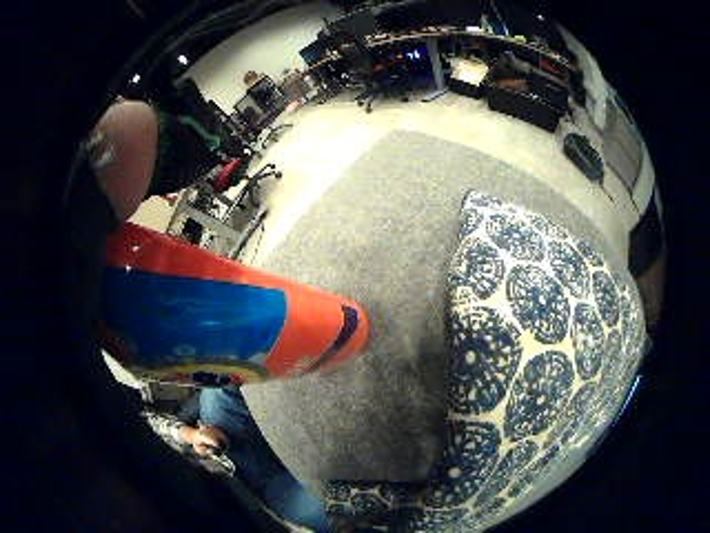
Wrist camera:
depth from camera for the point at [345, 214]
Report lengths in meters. 0.195m
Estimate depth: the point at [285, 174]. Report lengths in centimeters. 160.6cm
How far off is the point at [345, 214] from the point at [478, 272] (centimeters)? 15.7cm
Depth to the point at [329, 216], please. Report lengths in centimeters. 20.5cm
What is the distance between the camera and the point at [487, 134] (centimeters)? 77.6cm
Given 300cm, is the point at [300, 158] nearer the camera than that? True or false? True
